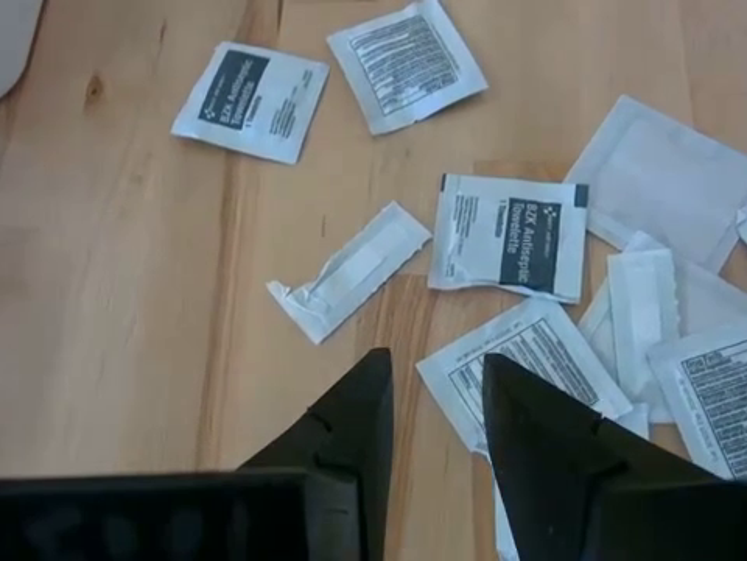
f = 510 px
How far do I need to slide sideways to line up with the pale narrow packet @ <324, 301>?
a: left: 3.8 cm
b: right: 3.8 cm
a
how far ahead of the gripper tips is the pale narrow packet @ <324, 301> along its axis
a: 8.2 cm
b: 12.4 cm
a
